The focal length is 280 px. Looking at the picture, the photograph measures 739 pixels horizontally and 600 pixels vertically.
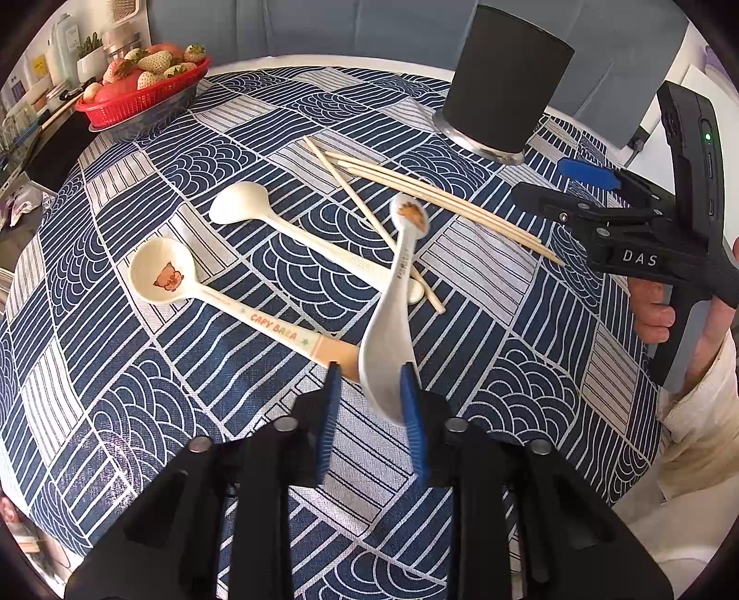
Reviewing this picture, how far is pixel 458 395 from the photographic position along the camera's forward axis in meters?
0.139

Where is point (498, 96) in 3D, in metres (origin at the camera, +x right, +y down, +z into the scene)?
(0.123, -0.193, 0.197)

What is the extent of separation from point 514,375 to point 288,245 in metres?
0.156

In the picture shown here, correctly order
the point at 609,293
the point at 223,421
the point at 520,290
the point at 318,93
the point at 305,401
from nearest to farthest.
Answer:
the point at 305,401
the point at 223,421
the point at 520,290
the point at 609,293
the point at 318,93

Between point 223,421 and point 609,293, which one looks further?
point 609,293

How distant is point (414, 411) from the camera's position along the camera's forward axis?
0.289 ft

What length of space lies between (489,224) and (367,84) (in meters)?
0.279

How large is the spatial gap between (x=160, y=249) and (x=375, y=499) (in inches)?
7.11

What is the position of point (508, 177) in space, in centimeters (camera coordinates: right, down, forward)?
(14.1, -12.4, 24.3)

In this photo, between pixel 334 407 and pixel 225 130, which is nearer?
pixel 334 407

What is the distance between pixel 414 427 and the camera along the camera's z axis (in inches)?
3.35

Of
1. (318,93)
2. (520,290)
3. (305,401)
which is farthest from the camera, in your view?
(318,93)

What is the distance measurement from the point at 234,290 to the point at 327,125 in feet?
0.631

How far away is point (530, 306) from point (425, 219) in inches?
3.70

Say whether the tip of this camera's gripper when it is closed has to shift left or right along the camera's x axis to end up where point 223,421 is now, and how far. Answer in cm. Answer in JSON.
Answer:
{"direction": "left", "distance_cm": 6.9}

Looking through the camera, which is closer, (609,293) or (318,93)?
(609,293)

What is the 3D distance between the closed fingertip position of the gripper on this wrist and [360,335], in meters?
0.023

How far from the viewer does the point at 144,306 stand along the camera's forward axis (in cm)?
13.2

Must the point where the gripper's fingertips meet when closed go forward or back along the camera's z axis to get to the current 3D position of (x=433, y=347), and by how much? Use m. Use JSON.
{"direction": "forward", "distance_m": 0.019}

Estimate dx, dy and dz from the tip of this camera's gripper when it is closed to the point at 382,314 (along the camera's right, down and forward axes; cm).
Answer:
(0.7, -2.8, 0.7)

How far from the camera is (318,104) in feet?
0.846

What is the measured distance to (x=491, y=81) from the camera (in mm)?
188

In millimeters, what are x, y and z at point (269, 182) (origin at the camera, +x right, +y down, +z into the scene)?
(-73, -87, 188)

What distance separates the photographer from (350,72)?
0.324 m

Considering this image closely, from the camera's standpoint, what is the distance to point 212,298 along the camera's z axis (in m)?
0.133

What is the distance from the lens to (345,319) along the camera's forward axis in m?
0.150

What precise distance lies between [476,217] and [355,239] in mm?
96
